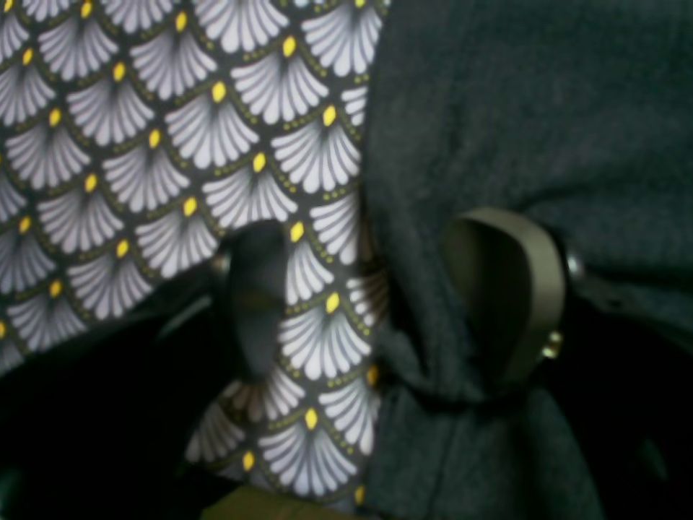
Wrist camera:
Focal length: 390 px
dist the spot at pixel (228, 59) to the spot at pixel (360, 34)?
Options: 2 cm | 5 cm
5 cm
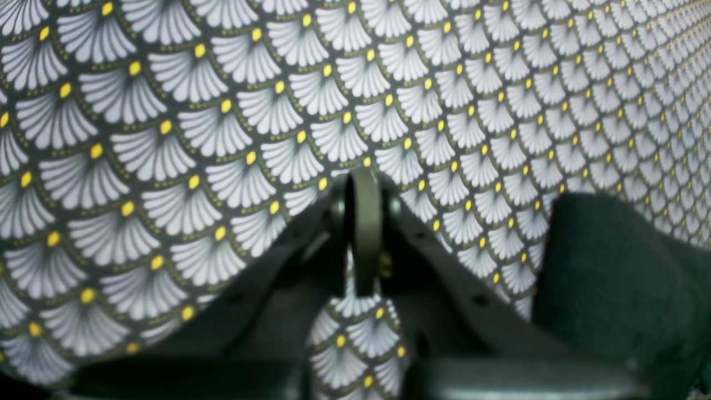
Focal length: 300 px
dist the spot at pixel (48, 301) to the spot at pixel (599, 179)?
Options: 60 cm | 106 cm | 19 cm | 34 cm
34 cm
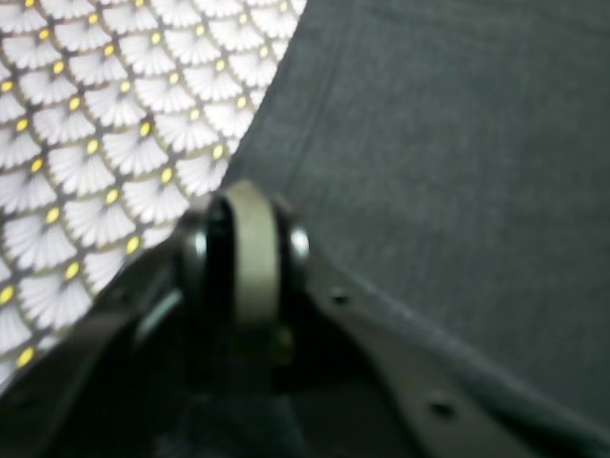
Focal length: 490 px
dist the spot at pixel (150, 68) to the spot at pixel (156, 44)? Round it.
2 cm
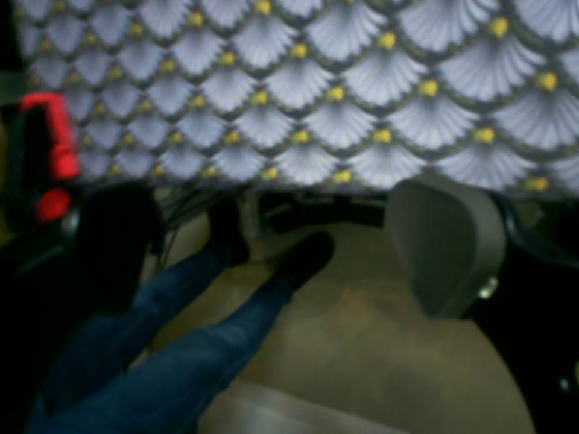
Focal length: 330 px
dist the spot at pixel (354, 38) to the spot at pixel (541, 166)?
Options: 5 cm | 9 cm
9 cm
